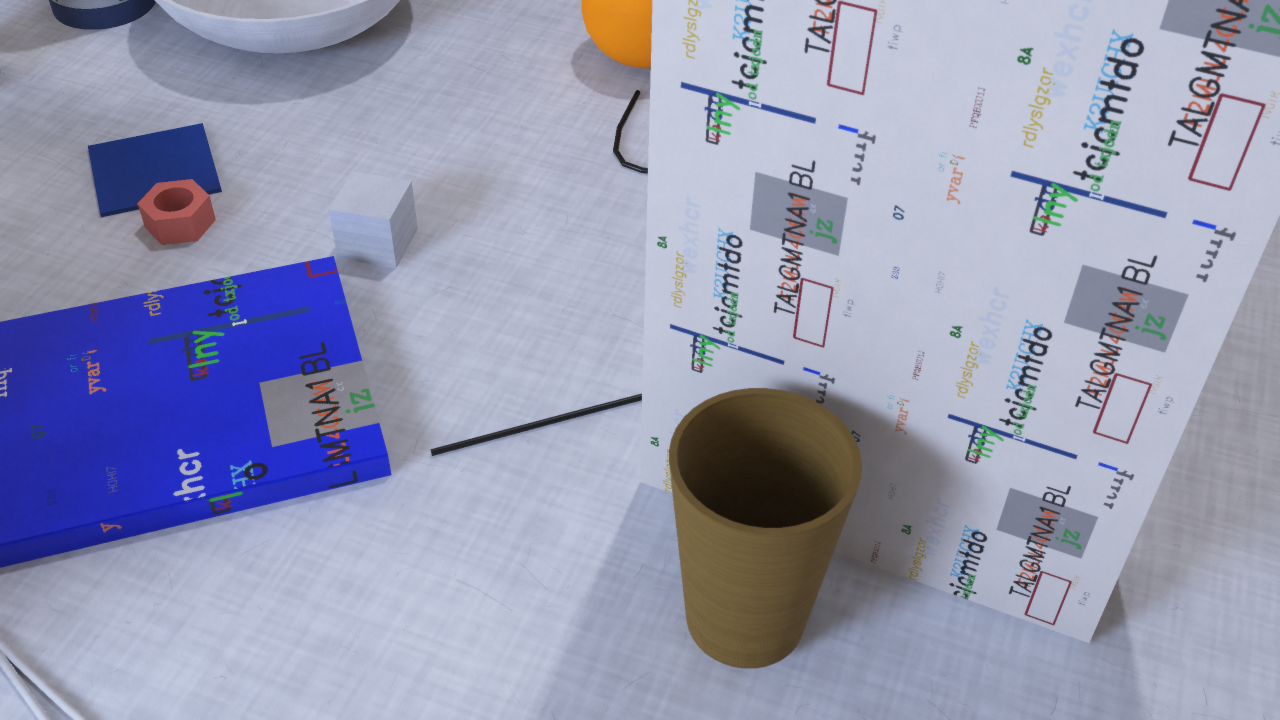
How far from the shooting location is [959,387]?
19.83 inches

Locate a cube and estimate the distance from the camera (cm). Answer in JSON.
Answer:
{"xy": [373, 219], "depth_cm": 70.1}

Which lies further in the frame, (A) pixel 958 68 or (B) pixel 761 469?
(B) pixel 761 469

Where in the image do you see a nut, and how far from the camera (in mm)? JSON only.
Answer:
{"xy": [176, 211], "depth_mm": 725}

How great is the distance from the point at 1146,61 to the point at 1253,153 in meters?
0.041

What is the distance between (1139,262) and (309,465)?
0.357 m

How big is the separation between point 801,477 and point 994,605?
0.350 ft

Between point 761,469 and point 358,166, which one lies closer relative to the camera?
point 761,469

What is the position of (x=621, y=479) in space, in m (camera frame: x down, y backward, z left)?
(0.054, -0.624, 0.008)

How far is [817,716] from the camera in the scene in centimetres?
54.1

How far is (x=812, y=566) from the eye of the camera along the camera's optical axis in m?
0.504

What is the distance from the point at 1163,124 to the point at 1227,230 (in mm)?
41

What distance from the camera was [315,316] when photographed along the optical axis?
0.675 metres

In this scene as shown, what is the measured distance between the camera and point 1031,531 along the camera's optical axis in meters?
0.537

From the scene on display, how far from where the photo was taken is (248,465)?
0.608 meters

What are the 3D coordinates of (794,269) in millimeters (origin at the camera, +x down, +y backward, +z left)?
(-33, -500, -56)

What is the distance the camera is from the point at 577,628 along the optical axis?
568mm

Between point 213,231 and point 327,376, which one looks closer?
point 327,376

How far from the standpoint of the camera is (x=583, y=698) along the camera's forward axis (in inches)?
21.46
